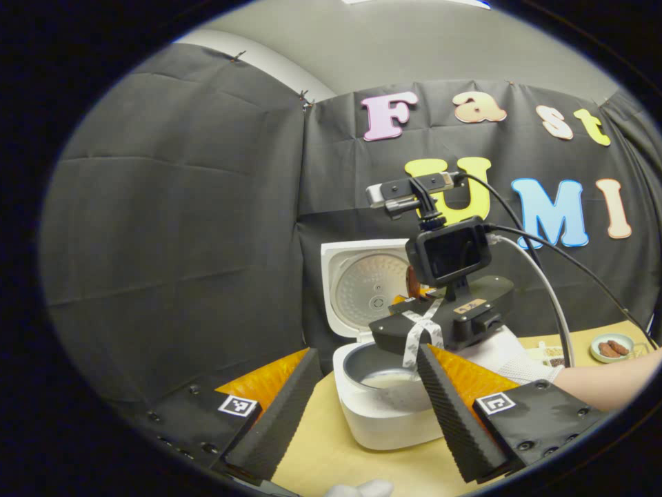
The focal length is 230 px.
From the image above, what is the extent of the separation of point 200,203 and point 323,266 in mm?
533

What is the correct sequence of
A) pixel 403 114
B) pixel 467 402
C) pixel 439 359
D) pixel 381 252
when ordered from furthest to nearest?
pixel 403 114 > pixel 381 252 > pixel 439 359 > pixel 467 402

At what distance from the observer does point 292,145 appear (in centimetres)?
101.6

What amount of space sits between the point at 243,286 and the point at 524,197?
1.16m

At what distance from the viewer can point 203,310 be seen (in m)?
0.65

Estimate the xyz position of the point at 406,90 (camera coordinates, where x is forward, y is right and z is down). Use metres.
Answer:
(0.824, 0.348, -0.958)

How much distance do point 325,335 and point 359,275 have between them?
66.7 cm

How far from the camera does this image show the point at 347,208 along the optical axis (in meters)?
0.96

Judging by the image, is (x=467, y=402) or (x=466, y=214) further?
(x=466, y=214)

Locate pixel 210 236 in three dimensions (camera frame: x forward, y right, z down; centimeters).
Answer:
(69.4, -42.7, -4.9)

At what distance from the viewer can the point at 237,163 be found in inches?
30.15

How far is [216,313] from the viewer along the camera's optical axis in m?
0.68

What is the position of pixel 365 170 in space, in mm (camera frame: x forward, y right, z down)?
(925, 143, -401)

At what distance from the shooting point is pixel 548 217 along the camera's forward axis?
53.0cm

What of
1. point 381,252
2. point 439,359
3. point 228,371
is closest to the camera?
point 439,359

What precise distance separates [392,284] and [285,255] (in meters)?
0.58

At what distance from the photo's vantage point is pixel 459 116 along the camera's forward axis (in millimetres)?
706

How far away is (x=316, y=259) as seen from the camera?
1.00 meters

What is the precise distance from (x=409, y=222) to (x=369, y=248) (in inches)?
18.03

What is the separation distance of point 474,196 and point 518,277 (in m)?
0.41

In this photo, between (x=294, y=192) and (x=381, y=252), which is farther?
(x=294, y=192)

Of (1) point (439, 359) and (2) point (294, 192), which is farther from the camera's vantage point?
(2) point (294, 192)

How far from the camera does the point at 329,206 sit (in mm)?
995
